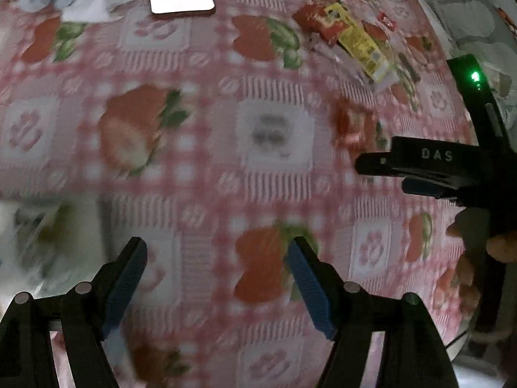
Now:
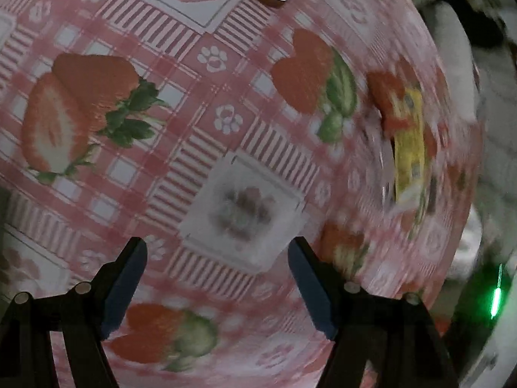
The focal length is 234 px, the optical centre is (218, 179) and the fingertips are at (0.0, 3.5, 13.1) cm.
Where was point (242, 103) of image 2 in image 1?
[230, 73]
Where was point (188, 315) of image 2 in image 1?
[281, 228]
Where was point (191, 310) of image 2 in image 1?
[280, 222]
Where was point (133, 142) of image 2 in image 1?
[182, 123]
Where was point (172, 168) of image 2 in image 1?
[213, 126]
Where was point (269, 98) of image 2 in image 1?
[243, 62]
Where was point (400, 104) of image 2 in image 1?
[327, 19]
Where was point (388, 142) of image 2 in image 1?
[336, 46]
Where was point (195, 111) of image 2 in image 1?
[208, 89]
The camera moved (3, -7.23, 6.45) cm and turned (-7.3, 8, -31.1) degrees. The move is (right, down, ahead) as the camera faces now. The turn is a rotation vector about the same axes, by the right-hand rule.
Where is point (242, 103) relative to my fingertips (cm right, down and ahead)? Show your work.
Match in image 1: (230, 73)
Lens distortion: too large to triangulate
Estimated depth ~ 15.3 cm
Right of the camera ~ 1.6 cm
Down from the camera ~ -5.2 cm
From the fingertips = (right, down, depth) - fingertips = (1.6, -5.2, 15.3) - (0.0, 3.5, 13.1) = (1.6, -8.7, 2.2) cm
Would the fingertips close on that exact spot? no
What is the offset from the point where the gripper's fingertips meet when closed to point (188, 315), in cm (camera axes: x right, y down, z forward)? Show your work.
Match in image 1: (281, 228)
Lens distortion: too large to triangulate
Estimated depth ~ 16.4 cm
Right of the camera ~ -2.4 cm
Down from the camera ~ 10.9 cm
From the fingertips = (right, down, depth) - fingertips = (-2.4, 10.9, 16.4) - (0.0, 3.5, 13.1) = (-2.4, 7.4, 3.3) cm
Would the fingertips close on that exact spot? no
